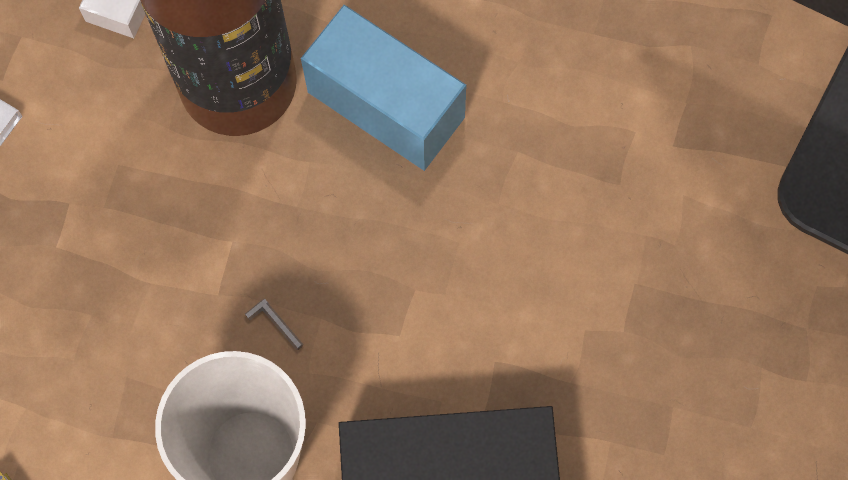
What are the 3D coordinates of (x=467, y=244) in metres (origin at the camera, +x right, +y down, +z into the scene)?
(0.027, 0.003, 0.972)

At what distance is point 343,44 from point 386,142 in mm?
71

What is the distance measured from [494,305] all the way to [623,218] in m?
0.10

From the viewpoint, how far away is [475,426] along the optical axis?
889mm

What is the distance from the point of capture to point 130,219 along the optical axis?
3.212 ft

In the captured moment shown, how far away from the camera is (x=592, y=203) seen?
0.98m

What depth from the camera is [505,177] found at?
985mm

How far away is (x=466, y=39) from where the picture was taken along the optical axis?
101.3 cm

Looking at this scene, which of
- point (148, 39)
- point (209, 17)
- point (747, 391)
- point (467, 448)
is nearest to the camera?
point (209, 17)

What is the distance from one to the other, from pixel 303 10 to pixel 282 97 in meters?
0.07

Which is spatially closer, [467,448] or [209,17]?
[209,17]

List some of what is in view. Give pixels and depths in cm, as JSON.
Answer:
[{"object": "cup", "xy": [231, 420], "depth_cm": 93.7}]

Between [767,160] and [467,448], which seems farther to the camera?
[767,160]

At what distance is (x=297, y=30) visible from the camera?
1.02m

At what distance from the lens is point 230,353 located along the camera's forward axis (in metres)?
0.85

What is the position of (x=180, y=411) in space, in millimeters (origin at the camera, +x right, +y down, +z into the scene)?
(-135, 95, 868)

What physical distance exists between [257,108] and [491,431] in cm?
24.7

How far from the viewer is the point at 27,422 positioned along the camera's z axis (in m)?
0.94
